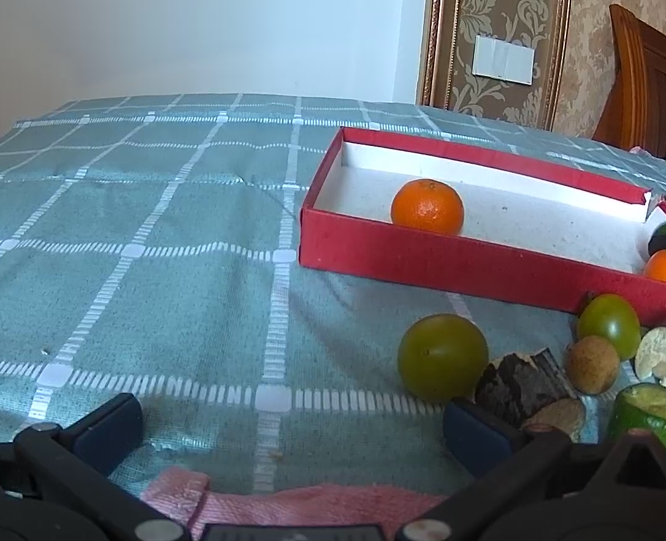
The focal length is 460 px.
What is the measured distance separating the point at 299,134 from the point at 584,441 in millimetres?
414

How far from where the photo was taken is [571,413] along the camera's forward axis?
0.13 metres

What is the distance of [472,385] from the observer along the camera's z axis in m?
0.15

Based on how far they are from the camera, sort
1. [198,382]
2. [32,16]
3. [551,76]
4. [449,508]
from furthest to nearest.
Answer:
[551,76] → [32,16] → [198,382] → [449,508]

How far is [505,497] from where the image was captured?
0.07 meters

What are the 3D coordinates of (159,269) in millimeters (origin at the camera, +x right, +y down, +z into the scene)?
(-92, -1, 231)

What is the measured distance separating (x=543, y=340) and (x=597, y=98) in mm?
1236

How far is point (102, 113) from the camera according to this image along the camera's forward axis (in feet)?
1.81

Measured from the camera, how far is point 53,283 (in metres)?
0.21

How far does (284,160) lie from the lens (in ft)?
1.31

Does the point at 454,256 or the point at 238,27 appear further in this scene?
the point at 238,27

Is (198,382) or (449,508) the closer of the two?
(449,508)

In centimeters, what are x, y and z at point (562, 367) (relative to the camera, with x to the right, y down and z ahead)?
(11.0, 4.4, 19.5)

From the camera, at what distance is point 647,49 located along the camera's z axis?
3.190 ft

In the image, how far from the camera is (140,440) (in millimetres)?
135

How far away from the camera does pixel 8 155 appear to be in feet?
1.27

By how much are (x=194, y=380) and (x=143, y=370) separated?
22 millimetres

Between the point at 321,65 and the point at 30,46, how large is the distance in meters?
0.59

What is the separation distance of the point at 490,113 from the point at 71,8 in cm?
90.4

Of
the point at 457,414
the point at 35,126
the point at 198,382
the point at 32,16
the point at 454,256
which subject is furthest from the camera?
the point at 32,16

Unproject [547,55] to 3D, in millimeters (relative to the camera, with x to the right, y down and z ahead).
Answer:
(526, -518, 930)

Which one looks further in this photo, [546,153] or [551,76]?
[551,76]

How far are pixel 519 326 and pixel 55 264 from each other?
25.4cm
